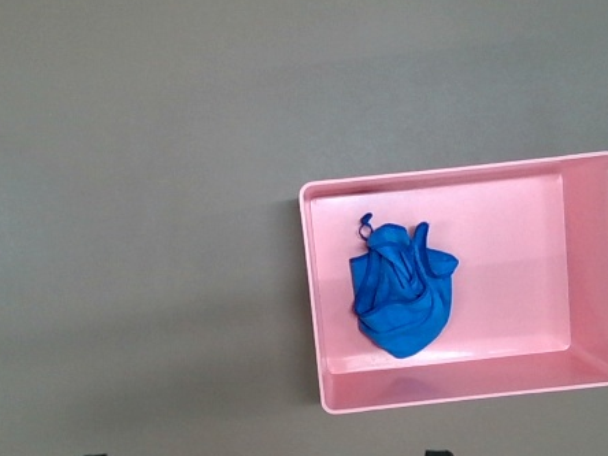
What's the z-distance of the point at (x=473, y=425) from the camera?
~64.0 cm
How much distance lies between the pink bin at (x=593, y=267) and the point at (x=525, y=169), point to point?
~13.6 cm
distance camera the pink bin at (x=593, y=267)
~58.8 cm
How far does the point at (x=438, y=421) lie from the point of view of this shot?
~64.0 cm
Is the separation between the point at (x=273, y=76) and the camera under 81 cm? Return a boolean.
True
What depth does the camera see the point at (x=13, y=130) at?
~63.2 cm
